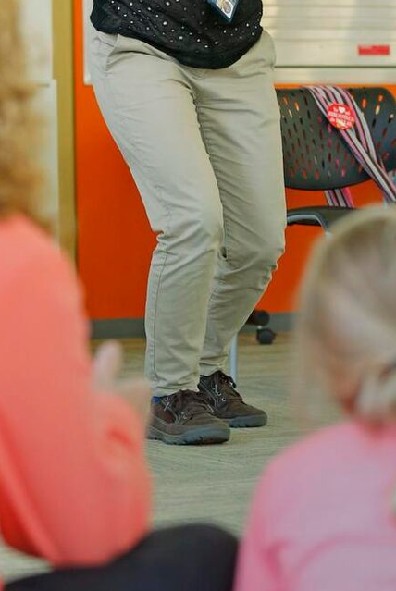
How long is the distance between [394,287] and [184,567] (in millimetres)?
401

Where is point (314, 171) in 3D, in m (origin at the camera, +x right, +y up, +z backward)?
(0.33, 0.35, -7.79)

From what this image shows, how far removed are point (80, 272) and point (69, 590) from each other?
24.5ft

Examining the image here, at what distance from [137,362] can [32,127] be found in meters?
6.55

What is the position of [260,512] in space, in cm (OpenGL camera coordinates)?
(5, -17, -216)

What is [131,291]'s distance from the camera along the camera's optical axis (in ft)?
32.1

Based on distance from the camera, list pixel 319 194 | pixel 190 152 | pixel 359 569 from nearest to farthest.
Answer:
pixel 359 569 < pixel 190 152 < pixel 319 194

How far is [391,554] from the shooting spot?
202 cm

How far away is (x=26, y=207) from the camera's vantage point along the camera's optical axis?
6.80 feet

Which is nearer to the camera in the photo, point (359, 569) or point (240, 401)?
point (359, 569)

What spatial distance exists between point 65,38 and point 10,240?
7.55 m

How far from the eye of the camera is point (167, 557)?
2.32 meters

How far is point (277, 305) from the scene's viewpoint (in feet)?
33.3

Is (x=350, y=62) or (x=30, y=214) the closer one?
(x=30, y=214)

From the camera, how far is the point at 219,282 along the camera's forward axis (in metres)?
6.19

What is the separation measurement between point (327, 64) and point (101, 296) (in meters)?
1.23

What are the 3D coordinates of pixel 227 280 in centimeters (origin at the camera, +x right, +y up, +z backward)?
(7, 3, -615)

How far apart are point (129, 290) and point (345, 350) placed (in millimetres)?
7730

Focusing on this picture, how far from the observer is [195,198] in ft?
18.3

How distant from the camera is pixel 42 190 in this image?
2.10m

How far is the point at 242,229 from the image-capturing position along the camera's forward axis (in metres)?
6.03

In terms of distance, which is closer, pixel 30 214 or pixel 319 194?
pixel 30 214

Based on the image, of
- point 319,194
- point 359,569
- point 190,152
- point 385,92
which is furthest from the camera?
point 319,194
